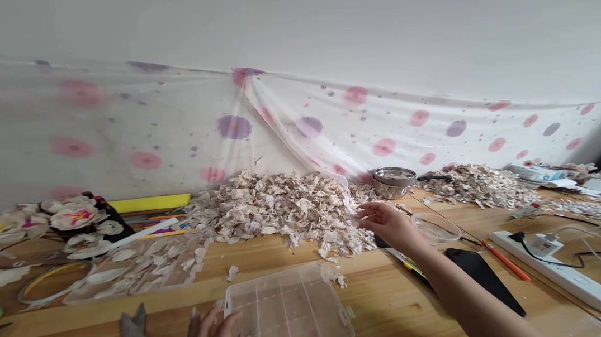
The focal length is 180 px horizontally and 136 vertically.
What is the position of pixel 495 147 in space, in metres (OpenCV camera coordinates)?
(0.965, -0.142, 0.767)

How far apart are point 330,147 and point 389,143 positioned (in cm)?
23.4

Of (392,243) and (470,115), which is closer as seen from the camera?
(392,243)

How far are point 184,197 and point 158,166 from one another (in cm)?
15.1

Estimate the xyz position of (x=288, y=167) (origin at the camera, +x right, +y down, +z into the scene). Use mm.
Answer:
(-43, -5, 654)

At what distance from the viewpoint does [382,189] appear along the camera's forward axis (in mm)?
646

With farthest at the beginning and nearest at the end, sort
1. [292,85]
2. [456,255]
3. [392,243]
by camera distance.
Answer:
[456,255]
[292,85]
[392,243]

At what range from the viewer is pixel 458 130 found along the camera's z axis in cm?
66.8

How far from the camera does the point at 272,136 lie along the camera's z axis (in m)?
0.57

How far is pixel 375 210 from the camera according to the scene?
319 millimetres

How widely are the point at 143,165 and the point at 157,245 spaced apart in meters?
0.32

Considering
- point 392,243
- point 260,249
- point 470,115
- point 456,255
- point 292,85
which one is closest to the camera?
point 392,243

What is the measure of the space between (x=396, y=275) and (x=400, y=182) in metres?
0.37

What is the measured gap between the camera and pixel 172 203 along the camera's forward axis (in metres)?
0.59

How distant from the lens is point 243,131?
55.1 centimetres

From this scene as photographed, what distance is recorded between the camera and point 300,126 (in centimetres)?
55.2

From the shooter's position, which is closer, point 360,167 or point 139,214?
point 139,214

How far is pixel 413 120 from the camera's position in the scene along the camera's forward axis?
0.60 metres

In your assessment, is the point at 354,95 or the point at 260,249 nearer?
the point at 260,249

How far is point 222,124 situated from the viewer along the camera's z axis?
530mm

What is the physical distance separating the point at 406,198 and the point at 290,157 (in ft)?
1.73

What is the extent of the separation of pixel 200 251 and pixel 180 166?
34.0 cm

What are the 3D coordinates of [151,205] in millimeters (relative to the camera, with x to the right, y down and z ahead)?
(-431, 142, 566)
